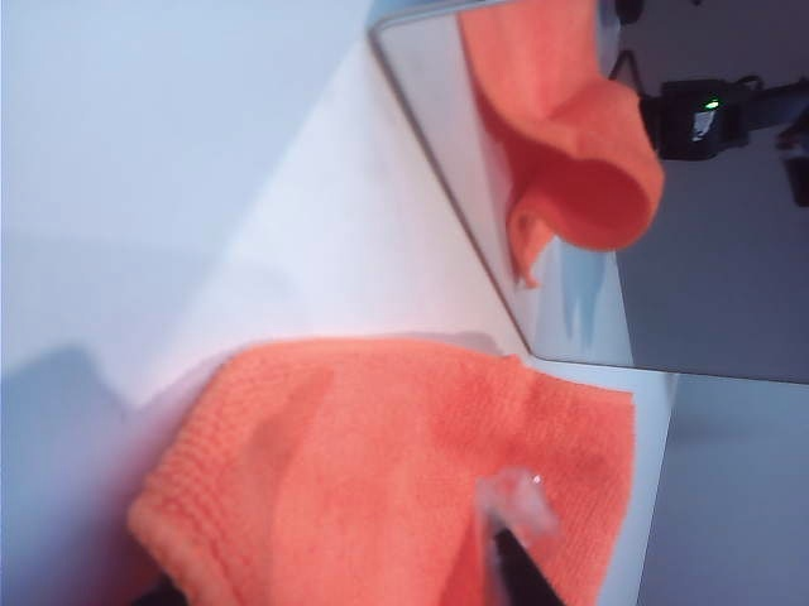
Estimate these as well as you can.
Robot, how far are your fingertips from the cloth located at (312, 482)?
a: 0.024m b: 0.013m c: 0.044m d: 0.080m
c: 0.044m
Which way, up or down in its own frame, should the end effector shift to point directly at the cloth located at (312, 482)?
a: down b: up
a: down
